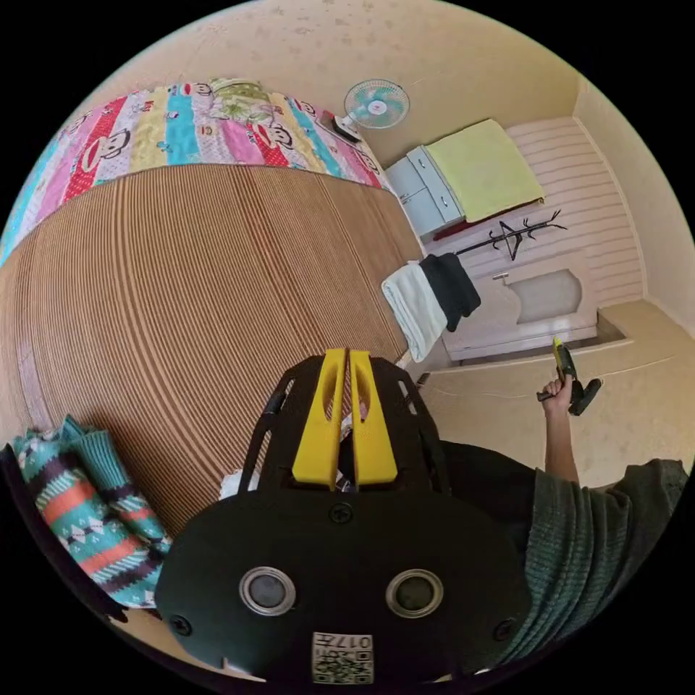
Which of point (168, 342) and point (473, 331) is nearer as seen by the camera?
point (168, 342)

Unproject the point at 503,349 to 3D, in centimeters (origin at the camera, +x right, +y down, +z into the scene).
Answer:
(210.5, -7.6, 233.2)

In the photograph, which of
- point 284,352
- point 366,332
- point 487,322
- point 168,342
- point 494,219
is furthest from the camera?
point 487,322

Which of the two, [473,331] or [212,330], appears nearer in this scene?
[212,330]

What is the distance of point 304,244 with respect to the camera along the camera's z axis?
0.540m

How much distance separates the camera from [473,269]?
2080mm

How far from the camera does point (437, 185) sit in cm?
149.3

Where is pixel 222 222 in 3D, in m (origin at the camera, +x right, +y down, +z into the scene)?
(-0.316, -0.326, 0.379)

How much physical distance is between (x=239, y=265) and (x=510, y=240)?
2.559 meters

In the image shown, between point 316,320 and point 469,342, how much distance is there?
2.756 metres

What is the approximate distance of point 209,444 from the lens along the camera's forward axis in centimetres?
33.0

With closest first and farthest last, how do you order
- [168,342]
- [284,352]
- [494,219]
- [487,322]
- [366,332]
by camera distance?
[168,342], [284,352], [366,332], [494,219], [487,322]

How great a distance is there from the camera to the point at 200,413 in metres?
0.331

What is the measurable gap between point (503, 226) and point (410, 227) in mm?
1532

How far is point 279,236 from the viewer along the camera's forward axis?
1.593 feet

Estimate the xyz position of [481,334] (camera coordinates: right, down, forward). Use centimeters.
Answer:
(179.3, -28.2, 243.3)

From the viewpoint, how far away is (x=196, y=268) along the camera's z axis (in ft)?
1.135

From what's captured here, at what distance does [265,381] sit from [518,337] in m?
2.939

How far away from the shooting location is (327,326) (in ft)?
1.857

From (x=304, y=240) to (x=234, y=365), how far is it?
40.7cm

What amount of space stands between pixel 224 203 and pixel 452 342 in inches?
120.17

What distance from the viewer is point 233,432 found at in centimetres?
36.7

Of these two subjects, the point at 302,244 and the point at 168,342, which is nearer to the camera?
the point at 168,342
